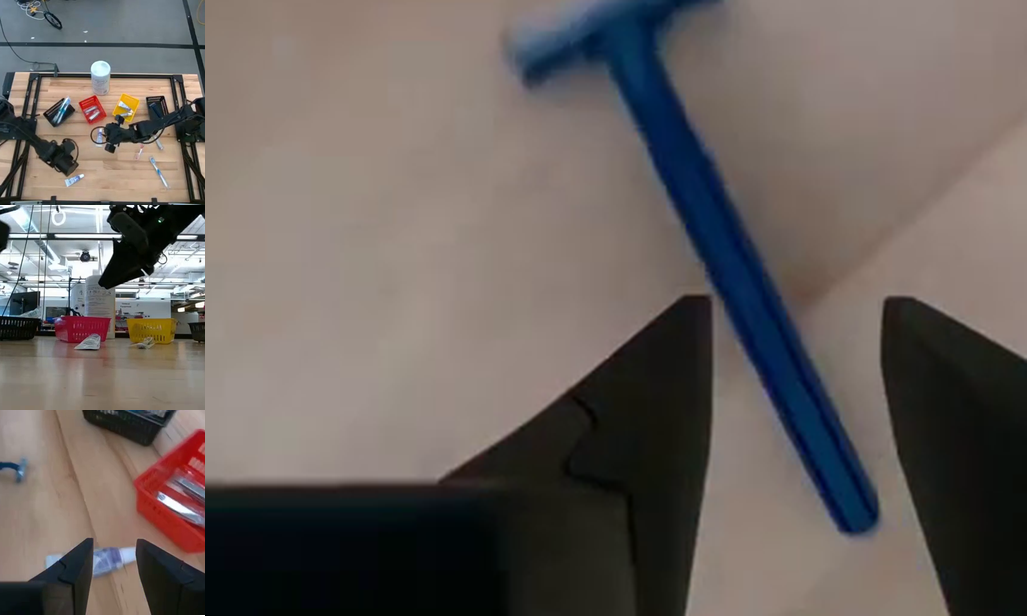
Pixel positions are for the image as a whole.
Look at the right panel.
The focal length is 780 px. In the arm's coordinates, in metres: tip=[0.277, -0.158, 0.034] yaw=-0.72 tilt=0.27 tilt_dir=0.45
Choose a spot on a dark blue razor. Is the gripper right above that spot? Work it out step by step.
Dark blue razor: pixel (698, 196)
Going straight down, the gripper lands at: (769, 291)
Gap right in the image ≈ -0.012 m
Gap up in the image ≈ 0.017 m
Image right, in the arm's axes = (cos(yaw), sin(yaw)) = (cos(-0.72), sin(-0.72)) = (0.752, -0.659)
Image up, in the arm's axes = (-sin(yaw), cos(yaw)) = (0.659, 0.752)
Move = gap right × image right + gap up × image up = -0.012 × (0.752, -0.659) + 0.017 × (0.659, 0.752) = (0.002, 0.021) m
New position = tip + move = (0.277, -0.158) + (0.002, 0.021) = (0.279, -0.137) m
Distance to move = √(0.002² + 0.021²) = 0.021 m
Lined up (within 0.02 m)? 0.021 ≥ 0.02, so no
